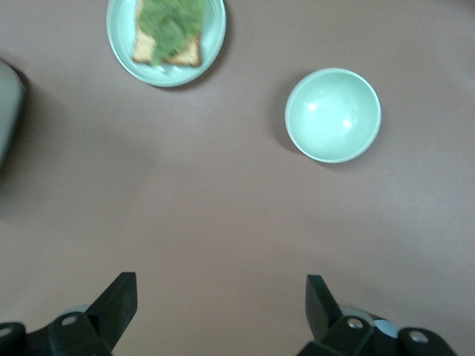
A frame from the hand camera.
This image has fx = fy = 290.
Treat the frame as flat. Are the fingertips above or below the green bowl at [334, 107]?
Below.
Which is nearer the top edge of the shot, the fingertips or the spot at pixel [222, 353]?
The fingertips.
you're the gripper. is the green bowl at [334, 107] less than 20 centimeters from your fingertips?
No.
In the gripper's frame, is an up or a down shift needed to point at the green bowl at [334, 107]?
Up.
